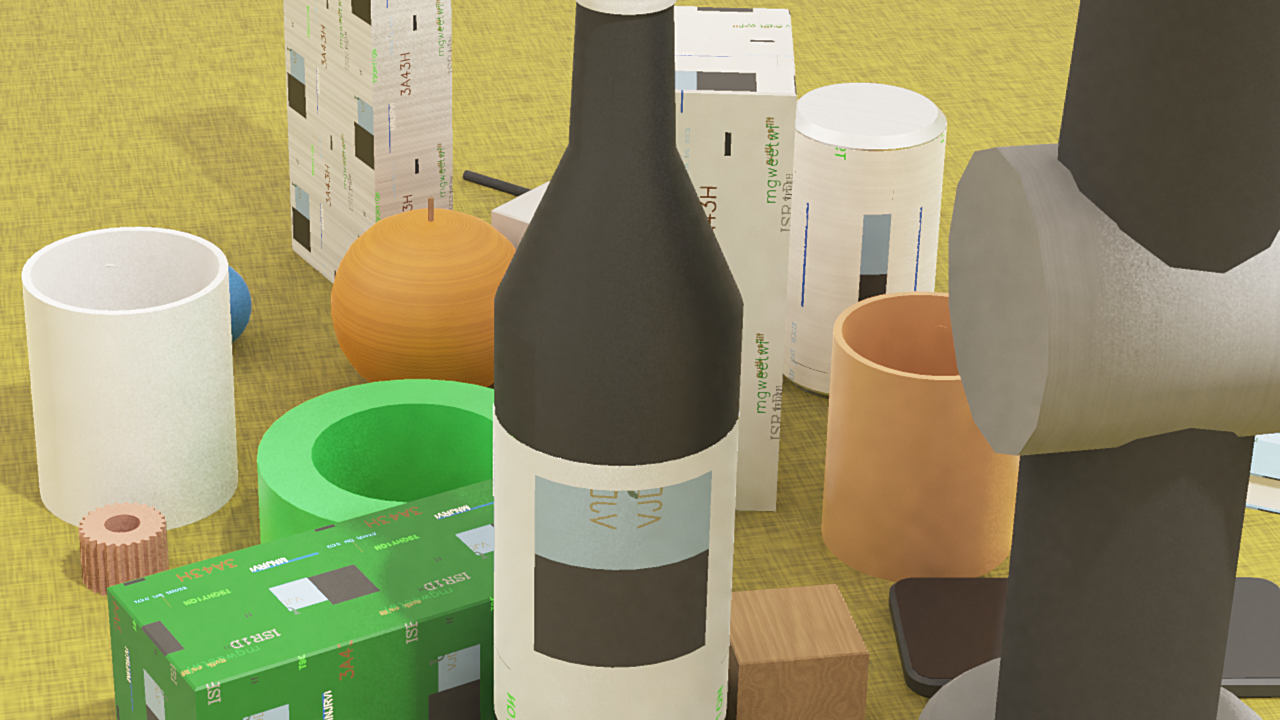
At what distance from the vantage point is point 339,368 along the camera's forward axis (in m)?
1.227

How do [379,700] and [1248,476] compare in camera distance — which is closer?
[1248,476]

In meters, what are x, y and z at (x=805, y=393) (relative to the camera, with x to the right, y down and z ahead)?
(0.071, 0.014, 1.216)

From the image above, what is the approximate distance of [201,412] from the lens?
1.092 metres

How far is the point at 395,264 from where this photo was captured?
3.805 feet

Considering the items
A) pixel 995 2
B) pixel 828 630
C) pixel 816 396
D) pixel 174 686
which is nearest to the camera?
pixel 174 686

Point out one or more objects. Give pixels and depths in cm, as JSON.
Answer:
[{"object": "mug", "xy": [909, 449], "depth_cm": 105.5}, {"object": "can", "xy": [858, 212], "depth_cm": 116.6}]

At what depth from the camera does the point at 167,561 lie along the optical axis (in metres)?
1.070

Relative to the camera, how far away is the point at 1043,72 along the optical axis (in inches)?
61.27

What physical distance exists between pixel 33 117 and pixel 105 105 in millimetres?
38

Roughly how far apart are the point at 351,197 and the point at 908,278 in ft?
0.831

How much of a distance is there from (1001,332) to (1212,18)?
0.405 ft

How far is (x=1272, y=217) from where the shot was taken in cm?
80.8

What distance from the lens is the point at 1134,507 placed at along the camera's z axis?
84.9cm

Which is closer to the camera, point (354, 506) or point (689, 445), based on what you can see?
point (689, 445)

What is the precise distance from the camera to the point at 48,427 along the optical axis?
1094 mm

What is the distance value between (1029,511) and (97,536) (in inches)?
14.44

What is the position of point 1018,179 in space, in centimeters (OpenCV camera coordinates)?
(10.8, -5.2, 81.7)
